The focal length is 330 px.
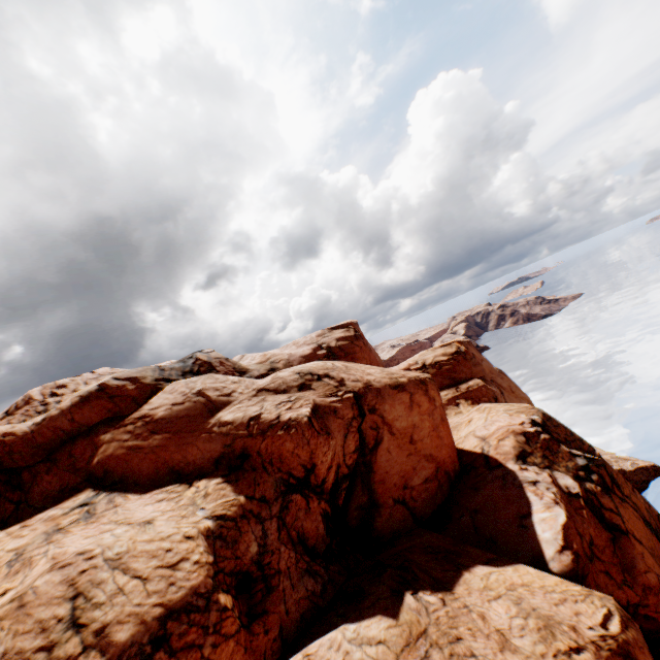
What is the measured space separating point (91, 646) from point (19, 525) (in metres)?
10.5

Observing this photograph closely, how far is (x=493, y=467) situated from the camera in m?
22.8

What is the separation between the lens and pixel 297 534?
16.1 metres

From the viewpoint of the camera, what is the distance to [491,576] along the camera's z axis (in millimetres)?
14336

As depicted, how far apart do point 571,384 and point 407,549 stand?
62.3 metres

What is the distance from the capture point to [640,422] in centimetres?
4347

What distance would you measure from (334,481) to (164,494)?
8.63 m

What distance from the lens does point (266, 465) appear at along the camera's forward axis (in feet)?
58.5

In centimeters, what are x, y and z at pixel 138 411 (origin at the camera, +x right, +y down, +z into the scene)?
(-1189, 510, 2052)

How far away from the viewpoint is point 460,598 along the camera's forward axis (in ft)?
43.4

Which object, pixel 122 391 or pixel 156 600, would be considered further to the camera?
pixel 122 391

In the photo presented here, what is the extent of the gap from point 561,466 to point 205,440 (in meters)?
22.3

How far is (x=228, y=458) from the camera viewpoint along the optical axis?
1803 centimetres

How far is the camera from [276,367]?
27469 mm

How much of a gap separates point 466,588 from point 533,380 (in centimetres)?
7029

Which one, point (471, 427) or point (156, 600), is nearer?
point (156, 600)

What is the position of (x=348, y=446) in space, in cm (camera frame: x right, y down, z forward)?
(108, 697, 1981)

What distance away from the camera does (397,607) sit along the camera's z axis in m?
12.6

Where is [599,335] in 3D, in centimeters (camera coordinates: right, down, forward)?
(6527, 137, 7988)

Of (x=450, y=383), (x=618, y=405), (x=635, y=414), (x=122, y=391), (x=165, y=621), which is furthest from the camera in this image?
(x=618, y=405)

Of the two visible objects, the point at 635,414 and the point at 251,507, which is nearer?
the point at 251,507

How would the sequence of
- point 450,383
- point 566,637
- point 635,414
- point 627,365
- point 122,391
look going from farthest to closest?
1. point 627,365
2. point 635,414
3. point 450,383
4. point 122,391
5. point 566,637

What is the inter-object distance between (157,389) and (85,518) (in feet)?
29.0
